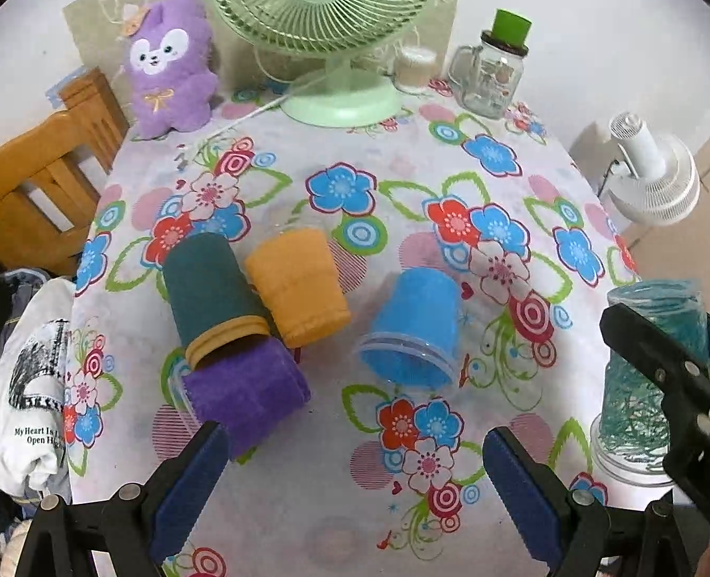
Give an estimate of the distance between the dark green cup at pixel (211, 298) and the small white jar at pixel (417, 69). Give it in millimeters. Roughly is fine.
450
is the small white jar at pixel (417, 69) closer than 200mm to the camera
nope
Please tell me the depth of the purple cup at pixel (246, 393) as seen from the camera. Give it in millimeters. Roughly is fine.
180
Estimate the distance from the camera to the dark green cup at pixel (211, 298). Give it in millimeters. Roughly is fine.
212
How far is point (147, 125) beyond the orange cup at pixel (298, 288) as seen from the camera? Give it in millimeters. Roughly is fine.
142
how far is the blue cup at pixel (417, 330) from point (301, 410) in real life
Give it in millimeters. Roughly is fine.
111
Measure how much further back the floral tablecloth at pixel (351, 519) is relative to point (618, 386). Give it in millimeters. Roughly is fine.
92
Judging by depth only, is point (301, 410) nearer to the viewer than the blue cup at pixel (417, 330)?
nope
